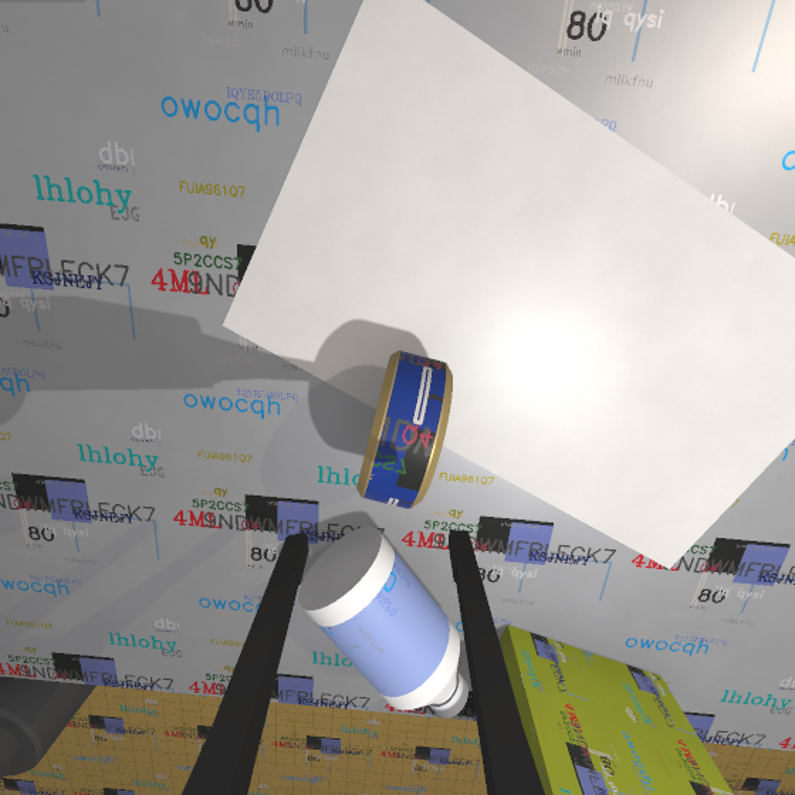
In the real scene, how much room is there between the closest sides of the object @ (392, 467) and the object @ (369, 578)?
4.2 centimeters
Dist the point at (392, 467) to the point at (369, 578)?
9.4 centimeters
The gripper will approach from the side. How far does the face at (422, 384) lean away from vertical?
35°
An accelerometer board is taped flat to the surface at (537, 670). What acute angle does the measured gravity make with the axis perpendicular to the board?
90°
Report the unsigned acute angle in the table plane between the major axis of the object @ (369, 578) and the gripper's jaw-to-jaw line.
58°
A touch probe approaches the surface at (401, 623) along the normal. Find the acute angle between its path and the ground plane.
49°
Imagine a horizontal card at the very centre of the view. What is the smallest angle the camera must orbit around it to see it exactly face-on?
18°
